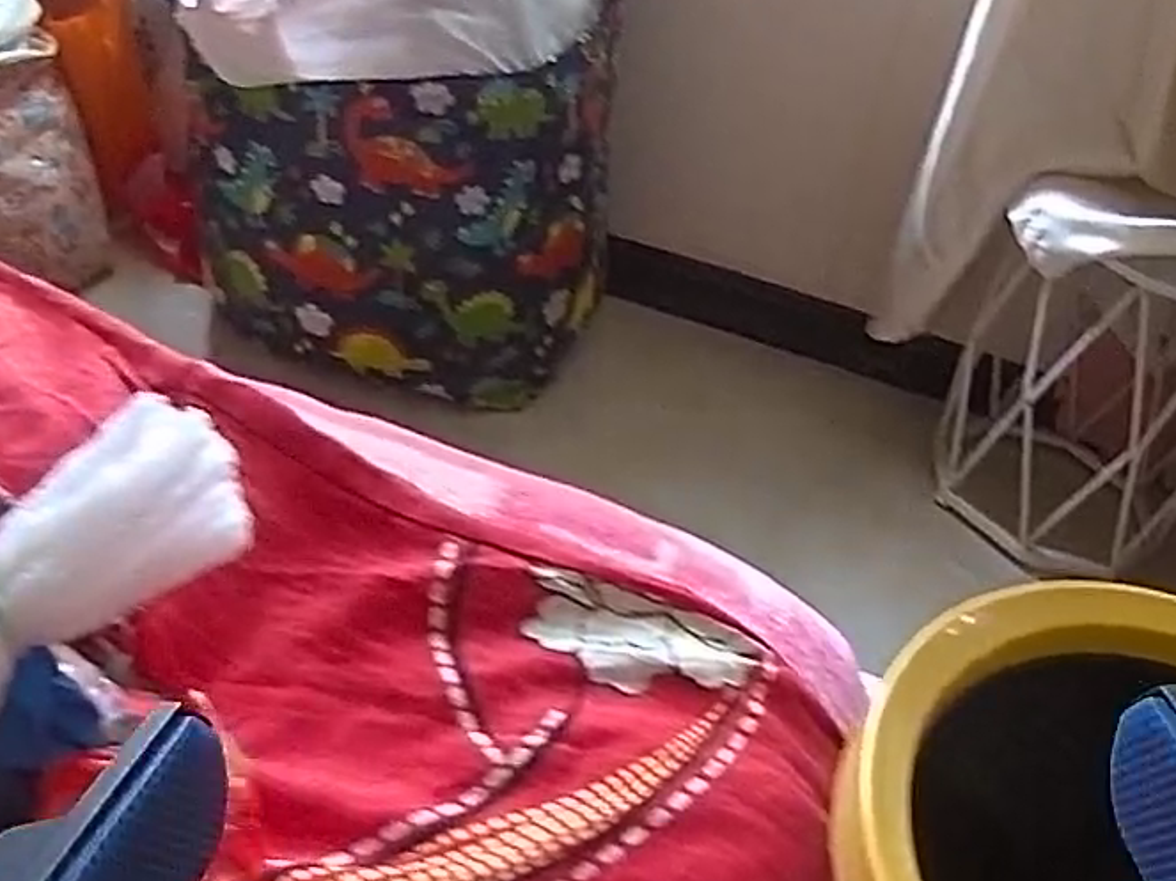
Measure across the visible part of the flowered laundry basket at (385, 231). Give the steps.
Real size ≈ 49.9 cm
Edge pixels: (201, 216), (605, 193)
Size in the image = √((605 − 201)² + (216 − 193)²) = 405 px
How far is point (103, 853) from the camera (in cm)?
8.3
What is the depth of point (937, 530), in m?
1.328
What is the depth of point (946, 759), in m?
0.366
